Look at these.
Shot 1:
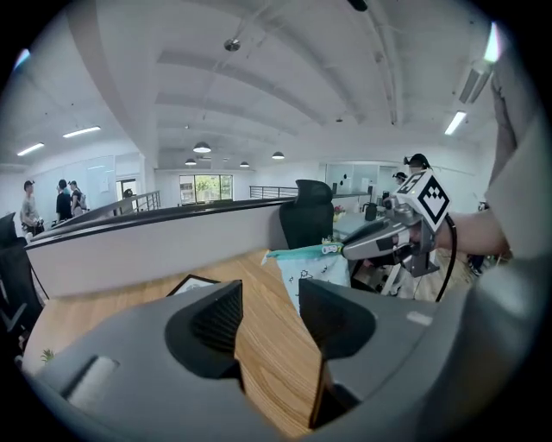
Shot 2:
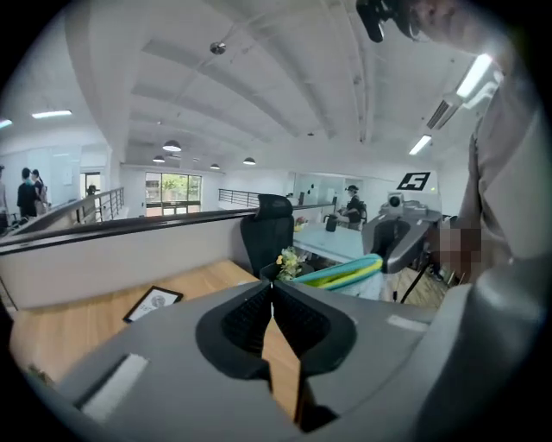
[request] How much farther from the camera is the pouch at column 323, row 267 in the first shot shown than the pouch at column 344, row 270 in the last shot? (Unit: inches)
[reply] 2.8
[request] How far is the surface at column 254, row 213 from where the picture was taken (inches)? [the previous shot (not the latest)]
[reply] 27.9
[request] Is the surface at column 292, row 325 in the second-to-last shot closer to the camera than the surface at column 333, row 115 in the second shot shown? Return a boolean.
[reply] true
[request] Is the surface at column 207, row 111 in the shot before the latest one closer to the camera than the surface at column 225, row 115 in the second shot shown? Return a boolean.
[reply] true
